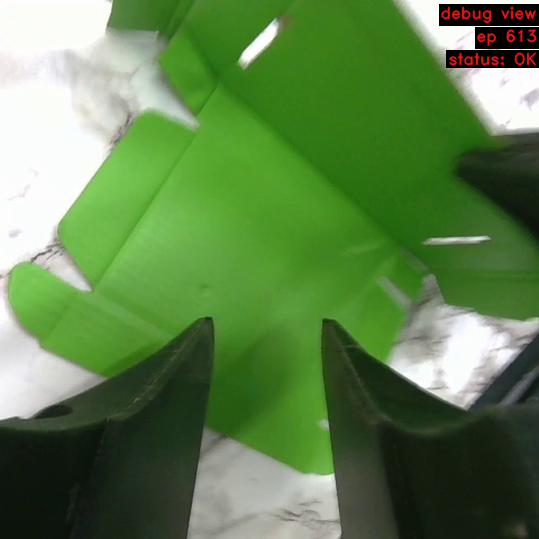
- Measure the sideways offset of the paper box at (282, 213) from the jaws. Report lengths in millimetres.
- right 5 millimetres
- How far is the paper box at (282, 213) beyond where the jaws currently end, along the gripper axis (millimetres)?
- 69 millimetres
